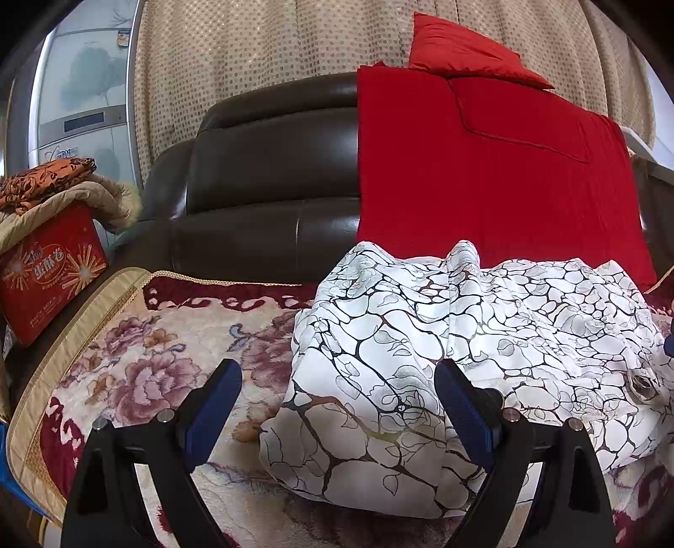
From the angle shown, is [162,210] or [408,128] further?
[162,210]

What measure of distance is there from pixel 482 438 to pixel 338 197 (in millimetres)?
488

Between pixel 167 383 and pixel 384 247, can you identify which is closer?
pixel 167 383

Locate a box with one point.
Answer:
[51, 274]

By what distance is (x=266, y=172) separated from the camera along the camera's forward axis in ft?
1.745

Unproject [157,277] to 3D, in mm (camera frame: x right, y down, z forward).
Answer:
(-412, -31, 489)

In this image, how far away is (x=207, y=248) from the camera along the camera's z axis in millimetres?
537

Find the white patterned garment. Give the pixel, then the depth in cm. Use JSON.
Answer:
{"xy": [421, 358], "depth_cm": 18.7}

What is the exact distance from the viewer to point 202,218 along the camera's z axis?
0.562m

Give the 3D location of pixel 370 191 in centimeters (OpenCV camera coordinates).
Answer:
(6.1, -18.5, 45.3)

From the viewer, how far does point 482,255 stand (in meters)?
0.426

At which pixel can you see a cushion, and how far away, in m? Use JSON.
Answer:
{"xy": [497, 169], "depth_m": 0.424}

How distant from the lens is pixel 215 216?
1.804 feet

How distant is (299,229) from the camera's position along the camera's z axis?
47.9cm

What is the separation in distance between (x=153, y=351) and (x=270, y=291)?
214 mm

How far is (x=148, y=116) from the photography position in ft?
2.176

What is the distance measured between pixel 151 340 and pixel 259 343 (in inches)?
7.55

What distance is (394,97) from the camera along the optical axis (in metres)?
0.458

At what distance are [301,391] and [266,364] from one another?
4.65 inches

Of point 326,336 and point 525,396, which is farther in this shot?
point 326,336
